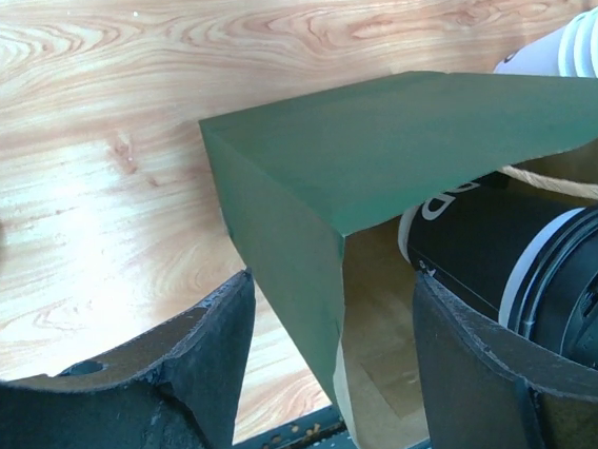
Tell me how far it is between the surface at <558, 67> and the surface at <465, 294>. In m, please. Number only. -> 0.302
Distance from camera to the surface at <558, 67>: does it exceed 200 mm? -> yes
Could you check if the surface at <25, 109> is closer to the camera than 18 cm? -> no
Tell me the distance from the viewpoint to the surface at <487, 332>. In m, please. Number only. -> 0.092
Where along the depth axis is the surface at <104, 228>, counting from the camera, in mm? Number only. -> 395
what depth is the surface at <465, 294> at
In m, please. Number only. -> 0.212
